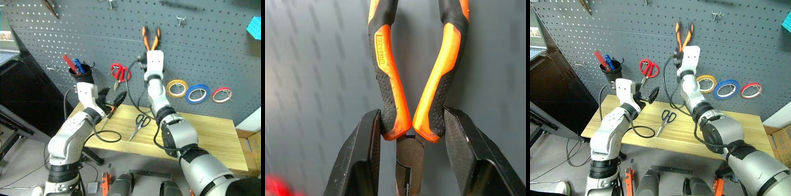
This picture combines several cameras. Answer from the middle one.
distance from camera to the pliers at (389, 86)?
8.9cm or so.

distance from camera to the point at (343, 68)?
13.6cm or so.

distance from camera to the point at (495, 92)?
11.0cm or so.

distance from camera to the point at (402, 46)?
12.0cm or so.

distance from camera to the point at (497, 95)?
10.9cm or so.

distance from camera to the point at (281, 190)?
17.8cm or so.

